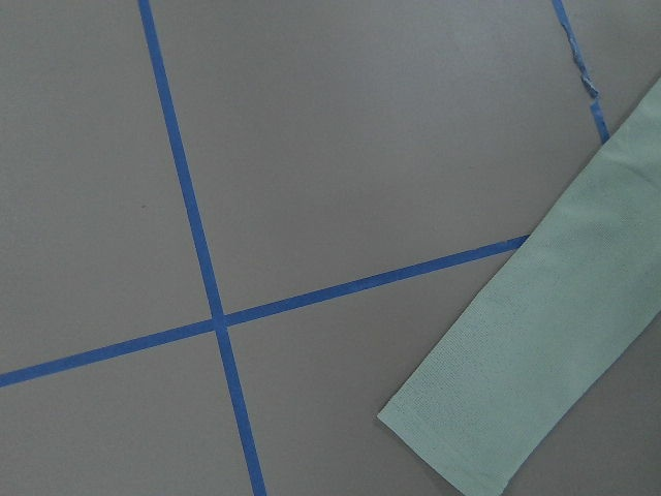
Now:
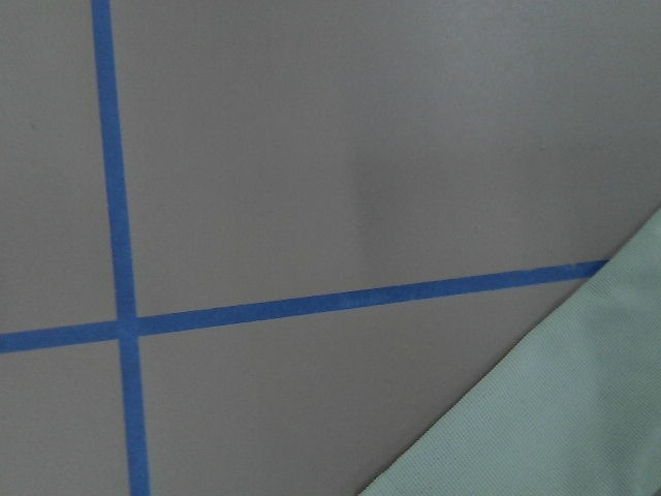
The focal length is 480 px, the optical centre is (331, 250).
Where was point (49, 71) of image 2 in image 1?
[149, 172]
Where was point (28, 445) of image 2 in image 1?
[170, 403]
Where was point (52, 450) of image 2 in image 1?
[184, 404]
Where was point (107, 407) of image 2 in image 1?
[214, 373]
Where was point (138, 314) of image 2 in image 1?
[225, 313]
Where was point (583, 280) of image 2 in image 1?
[513, 251]
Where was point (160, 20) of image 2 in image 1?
[211, 129]
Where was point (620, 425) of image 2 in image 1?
[556, 345]
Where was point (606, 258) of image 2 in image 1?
[528, 234]
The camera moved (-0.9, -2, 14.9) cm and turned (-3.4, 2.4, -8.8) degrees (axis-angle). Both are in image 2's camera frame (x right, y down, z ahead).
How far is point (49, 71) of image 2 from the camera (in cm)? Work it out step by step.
Same point in image 1: (149, 172)
Lens distortion: small
Corrected for the turn = (149, 172) rotated by (3.4, -2.4, 8.8) degrees = (140, 112)
Disparity in x = 140 - 49 = 91 px
Pixels from centre = 140 - 331 = -191 px
Depth = (focal length * move right - pixels from centre * move ahead) / disparity = (480 * (-0.9) - (-191) * 14.9) / 91 = (-432 - (-2845.9)) / 91 = 2413.9 / 91 = 26.5 cm
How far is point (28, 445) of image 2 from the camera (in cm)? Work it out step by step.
Same point in image 1: (170, 403)
Lens distortion: small
Corrected for the turn = (170, 403) rotated by (3.4, -2.4, 8.8) degrees = (131, 347)
Disparity in x = 131 - 28 = 103 px
Pixels from centre = 131 - 331 = -200 px
Depth = (focal length * move right - pixels from centre * move ahead) / disparity = (480 * (-0.9) - (-200) * 14.9) / 103 = (-432 - (-2980)) / 103 = 2548 / 103 = 24.7 cm
